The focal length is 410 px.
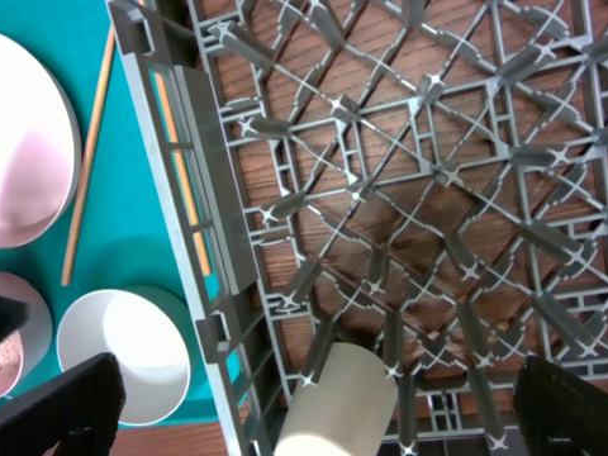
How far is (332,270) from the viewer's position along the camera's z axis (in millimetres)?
323

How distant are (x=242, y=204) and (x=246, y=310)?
3.19 inches

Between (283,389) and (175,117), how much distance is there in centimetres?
22.9

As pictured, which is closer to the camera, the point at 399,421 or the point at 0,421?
the point at 0,421

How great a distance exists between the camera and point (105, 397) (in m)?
0.09

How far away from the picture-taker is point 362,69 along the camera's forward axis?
28.8 cm

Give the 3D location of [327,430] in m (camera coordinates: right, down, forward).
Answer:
(0.014, 0.118, 0.240)

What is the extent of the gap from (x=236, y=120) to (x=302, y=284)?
0.444 feet

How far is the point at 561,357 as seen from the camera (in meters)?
0.29

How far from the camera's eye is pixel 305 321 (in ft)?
1.10

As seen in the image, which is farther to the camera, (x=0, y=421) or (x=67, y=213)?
(x=67, y=213)

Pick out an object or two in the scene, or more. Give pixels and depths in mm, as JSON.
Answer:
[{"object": "white cup", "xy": [341, 405], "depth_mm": 253}]

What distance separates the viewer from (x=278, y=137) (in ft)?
0.95

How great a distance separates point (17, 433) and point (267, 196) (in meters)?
0.27

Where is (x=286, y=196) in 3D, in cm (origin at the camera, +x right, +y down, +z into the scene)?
(-1.2, -2.2, 28.8)

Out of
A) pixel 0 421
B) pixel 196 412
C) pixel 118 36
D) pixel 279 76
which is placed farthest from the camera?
pixel 196 412

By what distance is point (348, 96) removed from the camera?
0.930 feet

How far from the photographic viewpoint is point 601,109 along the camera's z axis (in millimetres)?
250
